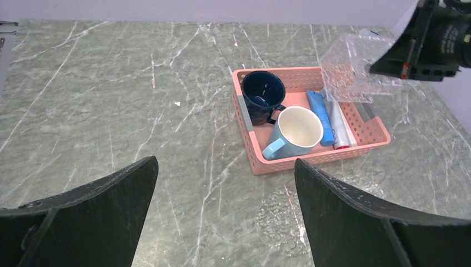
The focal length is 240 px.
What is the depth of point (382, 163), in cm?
55.4
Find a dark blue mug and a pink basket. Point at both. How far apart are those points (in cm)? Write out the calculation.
Dark blue mug: at (264, 91), depth: about 51.9 cm
Pink basket: at (301, 79), depth: about 56.3 cm
Gap in the image plane: about 10.2 cm
Depth gap = 56.3 - 51.9 = 4.4 cm
Total distance = sqrt(gap in the image plane^2 + depth gap^2) = sqrt(10.2^2 + 4.4^2) = 11.1 cm
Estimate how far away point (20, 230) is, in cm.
5.5
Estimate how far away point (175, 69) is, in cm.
56.5
